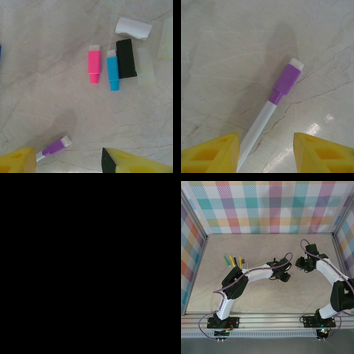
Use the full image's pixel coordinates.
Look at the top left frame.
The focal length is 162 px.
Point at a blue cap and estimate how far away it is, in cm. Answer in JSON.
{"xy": [113, 72], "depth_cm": 16.4}
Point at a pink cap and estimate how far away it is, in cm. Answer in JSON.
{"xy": [94, 64], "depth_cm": 17.2}
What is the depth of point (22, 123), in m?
0.23
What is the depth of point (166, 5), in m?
0.15
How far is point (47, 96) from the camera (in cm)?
20.8
